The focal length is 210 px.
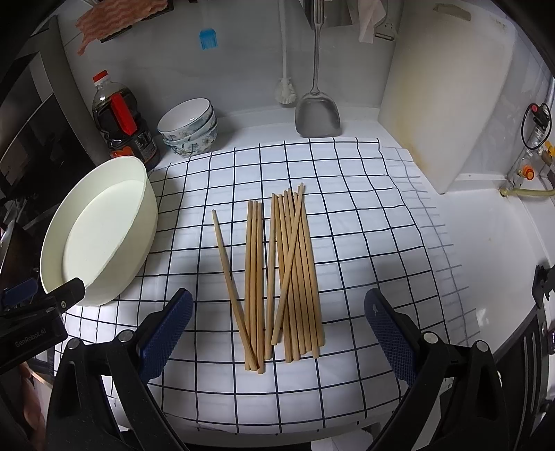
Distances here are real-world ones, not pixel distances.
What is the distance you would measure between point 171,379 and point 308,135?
0.466m

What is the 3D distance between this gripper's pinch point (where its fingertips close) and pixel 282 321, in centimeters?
12.0

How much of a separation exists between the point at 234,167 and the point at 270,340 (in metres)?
0.287

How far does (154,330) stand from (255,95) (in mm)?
477

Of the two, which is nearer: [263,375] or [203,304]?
[263,375]

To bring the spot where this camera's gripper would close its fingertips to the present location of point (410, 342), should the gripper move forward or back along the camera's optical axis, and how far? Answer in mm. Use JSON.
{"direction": "back", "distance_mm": 66}

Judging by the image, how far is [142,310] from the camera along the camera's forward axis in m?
0.241

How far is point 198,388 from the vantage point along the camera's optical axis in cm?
19.0

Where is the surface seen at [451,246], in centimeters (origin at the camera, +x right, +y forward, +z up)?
(28.8, 27.0, -1.6)

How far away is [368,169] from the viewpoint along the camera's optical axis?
0.357 m

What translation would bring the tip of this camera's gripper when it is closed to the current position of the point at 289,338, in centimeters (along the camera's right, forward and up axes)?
(1.1, 9.3, -7.9)

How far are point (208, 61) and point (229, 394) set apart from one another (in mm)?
550

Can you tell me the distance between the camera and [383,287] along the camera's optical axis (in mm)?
249

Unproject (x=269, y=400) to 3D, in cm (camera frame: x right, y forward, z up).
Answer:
(-1.1, 18.5, -18.0)

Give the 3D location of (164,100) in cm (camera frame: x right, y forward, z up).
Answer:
(-25.4, 35.3, 30.3)

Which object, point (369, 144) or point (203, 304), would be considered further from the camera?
point (369, 144)

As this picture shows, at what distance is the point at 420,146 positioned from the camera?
33.9 centimetres

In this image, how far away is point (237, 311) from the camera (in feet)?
0.791

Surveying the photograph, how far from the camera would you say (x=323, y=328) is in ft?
0.753

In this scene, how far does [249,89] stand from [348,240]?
0.373m

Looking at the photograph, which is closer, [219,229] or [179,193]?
[219,229]

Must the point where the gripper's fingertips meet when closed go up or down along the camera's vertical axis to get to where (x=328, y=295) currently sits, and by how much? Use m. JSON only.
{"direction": "down", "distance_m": 0.035}

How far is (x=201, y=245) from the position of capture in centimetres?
29.4

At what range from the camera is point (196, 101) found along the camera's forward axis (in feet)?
1.154

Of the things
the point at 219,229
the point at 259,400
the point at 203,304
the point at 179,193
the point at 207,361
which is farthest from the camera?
the point at 179,193

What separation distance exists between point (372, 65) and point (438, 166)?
0.274 meters

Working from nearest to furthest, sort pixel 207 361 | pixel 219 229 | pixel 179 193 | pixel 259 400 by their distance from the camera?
pixel 259 400, pixel 207 361, pixel 219 229, pixel 179 193
